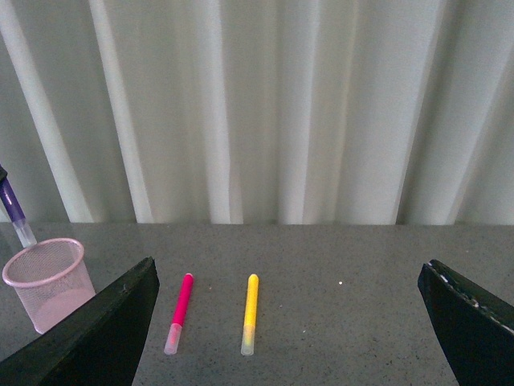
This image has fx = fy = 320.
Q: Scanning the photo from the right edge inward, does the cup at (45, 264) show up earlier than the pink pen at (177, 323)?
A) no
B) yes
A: A
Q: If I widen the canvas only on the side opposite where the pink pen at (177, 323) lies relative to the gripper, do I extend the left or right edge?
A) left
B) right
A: B
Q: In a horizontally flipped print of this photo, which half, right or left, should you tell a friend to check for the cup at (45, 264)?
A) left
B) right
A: B
